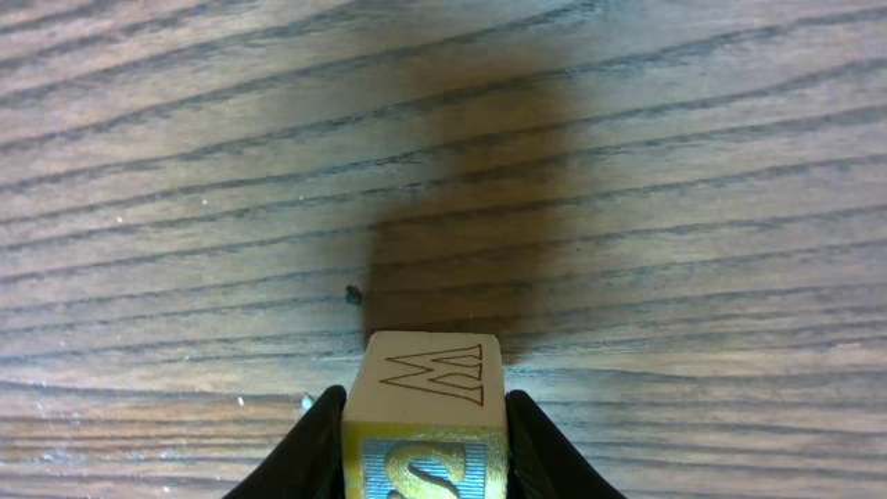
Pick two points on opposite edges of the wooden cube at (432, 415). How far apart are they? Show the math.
Physical size ≈ 2.8 cm
Endpoints: (344, 415), (505, 415)
Apparent size = 505 − 344 = 161 px
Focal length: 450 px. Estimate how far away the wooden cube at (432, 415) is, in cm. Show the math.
Distance from the camera = focal length × physical size / apparent size = 450 × 2.8 / 161 = 7.8 cm
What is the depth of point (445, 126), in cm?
9.2
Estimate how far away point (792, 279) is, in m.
0.10
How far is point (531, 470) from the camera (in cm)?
6.9
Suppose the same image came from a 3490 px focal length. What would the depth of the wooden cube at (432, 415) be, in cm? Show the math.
Distance from the camera = focal length × physical size / apparent size = 3490 × 2.8 / 161 = 60.7 cm
